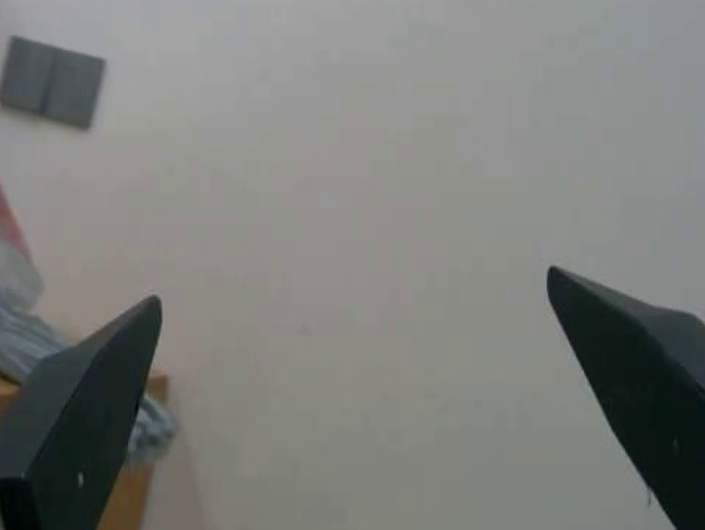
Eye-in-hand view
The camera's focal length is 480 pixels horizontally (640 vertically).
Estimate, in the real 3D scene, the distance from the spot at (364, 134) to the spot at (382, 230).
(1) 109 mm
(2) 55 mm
1

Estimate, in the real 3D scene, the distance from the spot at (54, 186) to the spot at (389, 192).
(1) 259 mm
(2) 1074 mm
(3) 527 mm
3

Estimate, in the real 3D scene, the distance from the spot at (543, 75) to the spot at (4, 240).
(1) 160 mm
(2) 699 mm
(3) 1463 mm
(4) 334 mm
2

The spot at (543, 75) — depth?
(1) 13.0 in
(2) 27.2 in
2

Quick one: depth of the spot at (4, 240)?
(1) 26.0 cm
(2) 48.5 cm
2

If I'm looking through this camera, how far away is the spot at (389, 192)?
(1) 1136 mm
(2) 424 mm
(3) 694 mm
3

